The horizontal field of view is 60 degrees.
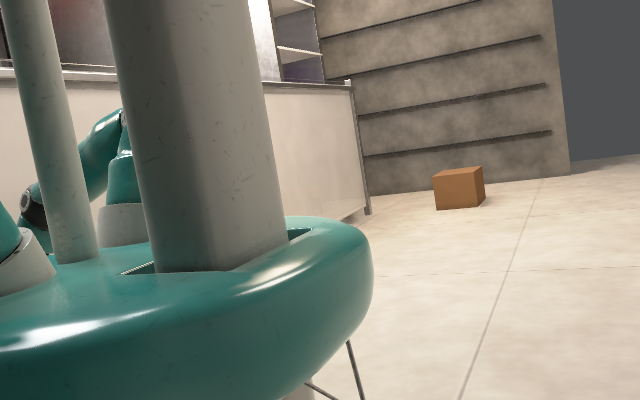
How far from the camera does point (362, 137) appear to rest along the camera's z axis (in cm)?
476.0

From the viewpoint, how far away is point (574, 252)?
2.06 meters

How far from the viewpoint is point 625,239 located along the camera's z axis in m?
2.13

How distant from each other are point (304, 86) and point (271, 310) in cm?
266.4

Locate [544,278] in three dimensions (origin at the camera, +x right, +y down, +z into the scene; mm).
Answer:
(737, 258, 1815)

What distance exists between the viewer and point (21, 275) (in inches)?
21.31

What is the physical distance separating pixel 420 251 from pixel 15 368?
2196mm

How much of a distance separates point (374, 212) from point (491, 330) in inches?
95.43

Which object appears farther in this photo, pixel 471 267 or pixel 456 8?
pixel 456 8

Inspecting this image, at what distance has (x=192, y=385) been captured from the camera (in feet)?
1.36

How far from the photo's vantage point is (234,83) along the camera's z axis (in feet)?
1.81

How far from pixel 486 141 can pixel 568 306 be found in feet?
9.75

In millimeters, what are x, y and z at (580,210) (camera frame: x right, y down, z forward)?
(1321, 53, 2805)

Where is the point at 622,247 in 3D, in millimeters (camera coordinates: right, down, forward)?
(1109, 174, 2027)

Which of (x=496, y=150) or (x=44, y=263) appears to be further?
(x=496, y=150)

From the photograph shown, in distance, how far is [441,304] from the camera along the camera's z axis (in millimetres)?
1724

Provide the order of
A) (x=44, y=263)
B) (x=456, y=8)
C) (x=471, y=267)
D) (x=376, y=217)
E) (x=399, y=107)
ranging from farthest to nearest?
(x=399, y=107) → (x=456, y=8) → (x=376, y=217) → (x=471, y=267) → (x=44, y=263)

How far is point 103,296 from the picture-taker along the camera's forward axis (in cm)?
46.6

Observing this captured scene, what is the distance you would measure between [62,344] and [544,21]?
4.31 meters

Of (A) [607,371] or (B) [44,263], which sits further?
(A) [607,371]

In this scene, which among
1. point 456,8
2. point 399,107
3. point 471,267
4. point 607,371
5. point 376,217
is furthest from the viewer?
point 399,107

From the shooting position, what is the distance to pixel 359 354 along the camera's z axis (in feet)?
4.72

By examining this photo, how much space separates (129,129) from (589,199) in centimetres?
303.4
